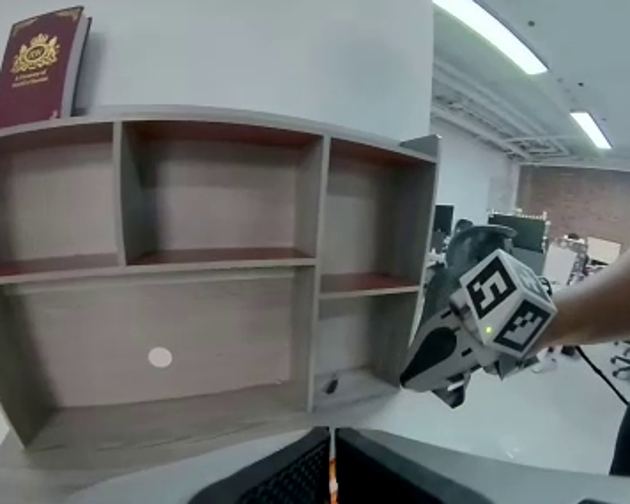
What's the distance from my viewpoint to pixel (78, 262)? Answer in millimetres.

363 millimetres

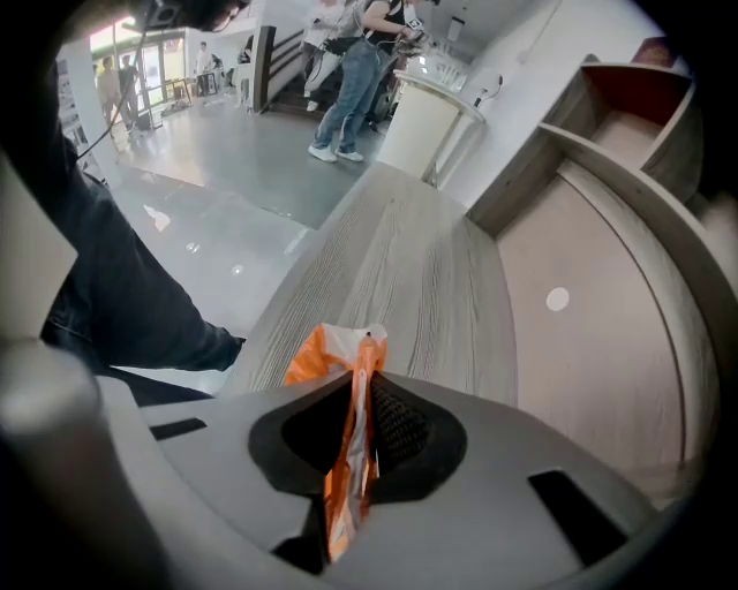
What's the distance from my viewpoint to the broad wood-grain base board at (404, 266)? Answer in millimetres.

291 millimetres

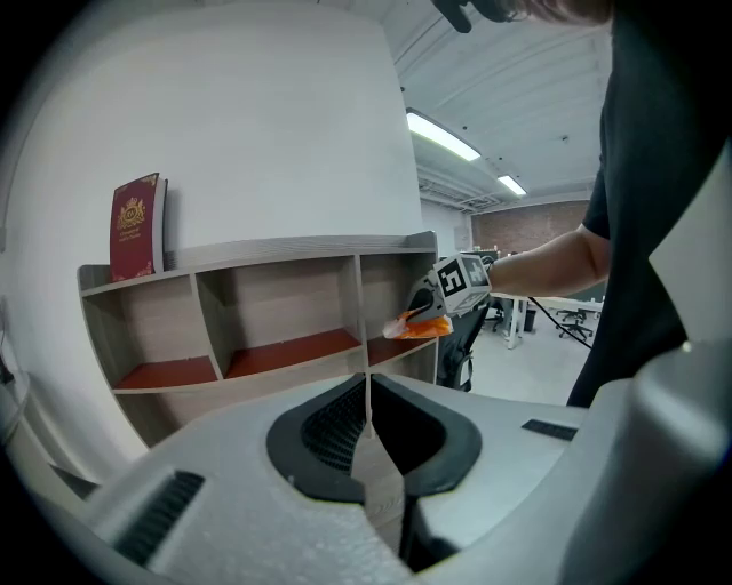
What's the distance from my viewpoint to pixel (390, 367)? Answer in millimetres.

613 millimetres

